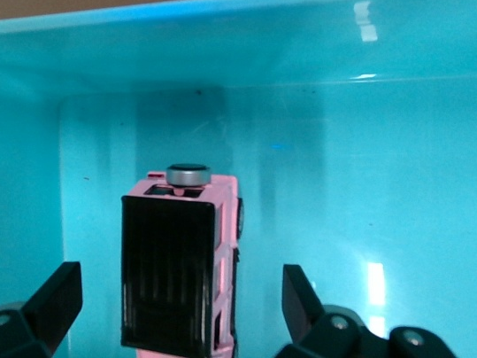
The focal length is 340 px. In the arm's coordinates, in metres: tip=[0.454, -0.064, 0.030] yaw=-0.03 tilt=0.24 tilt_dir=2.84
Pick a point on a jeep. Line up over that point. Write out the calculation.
Jeep: pixel (179, 279)
Where the gripper would land: (184, 271)
Offset right in the image ~ 0.003 m
Offset up in the image ~ 0.004 m
Image right, in the arm's axes = (cos(yaw), sin(yaw)) = (cos(-0.03), sin(-0.03)) = (1.000, -0.030)
Image up, in the arm's axes = (-sin(yaw), cos(yaw)) = (0.030, 1.000)
Move = offset right * image right + offset up * image up = 0.003 * (1.000, -0.030) + 0.004 * (0.030, 1.000) = (0.003, 0.004) m
Target = tip + move = (0.454, -0.064) + (0.003, 0.004) = (0.457, -0.060) m
Length of the move = sqrt(0.003**2 + 0.004**2) = 0.005 m
Lined up before the move (within 0.02 m)? 0.005 < 0.02, so yes
